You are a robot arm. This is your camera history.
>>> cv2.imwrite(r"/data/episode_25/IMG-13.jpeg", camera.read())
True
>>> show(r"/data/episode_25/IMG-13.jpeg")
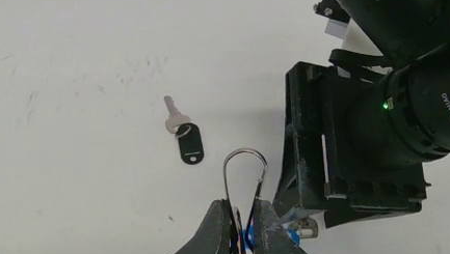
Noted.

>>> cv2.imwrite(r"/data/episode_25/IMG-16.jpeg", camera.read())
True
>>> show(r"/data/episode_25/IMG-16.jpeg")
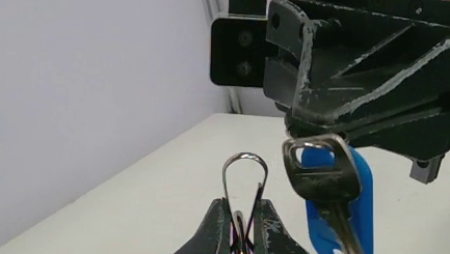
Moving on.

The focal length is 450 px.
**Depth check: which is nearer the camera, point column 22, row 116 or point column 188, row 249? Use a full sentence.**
Of point column 22, row 116 and point column 188, row 249, the camera is closer to point column 188, row 249.

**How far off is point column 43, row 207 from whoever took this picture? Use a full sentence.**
From the look of it, point column 43, row 207 is 747 millimeters from the camera.

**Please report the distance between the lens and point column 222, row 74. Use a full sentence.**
The z-distance from the camera to point column 222, row 74 is 280 millimeters.

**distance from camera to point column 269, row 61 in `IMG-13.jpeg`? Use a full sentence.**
The z-distance from the camera to point column 269, row 61 in `IMG-13.jpeg` is 525 millimeters.

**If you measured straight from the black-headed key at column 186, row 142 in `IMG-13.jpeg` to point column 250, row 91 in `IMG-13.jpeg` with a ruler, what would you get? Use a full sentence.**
From the black-headed key at column 186, row 142 in `IMG-13.jpeg` to point column 250, row 91 in `IMG-13.jpeg` it is 99 millimeters.

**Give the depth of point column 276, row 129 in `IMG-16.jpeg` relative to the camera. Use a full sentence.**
Point column 276, row 129 in `IMG-16.jpeg` appears at a camera distance of 871 millimeters.

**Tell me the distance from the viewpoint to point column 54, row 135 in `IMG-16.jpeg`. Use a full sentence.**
From the look of it, point column 54, row 135 in `IMG-16.jpeg` is 746 millimeters from the camera.

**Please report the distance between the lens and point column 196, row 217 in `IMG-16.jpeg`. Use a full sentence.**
Point column 196, row 217 in `IMG-16.jpeg` has a depth from the camera of 651 millimeters.

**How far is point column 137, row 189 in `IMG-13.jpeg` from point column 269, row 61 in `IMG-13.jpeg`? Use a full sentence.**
Point column 137, row 189 in `IMG-13.jpeg` and point column 269, row 61 in `IMG-13.jpeg` sit about 218 millimeters from each other.

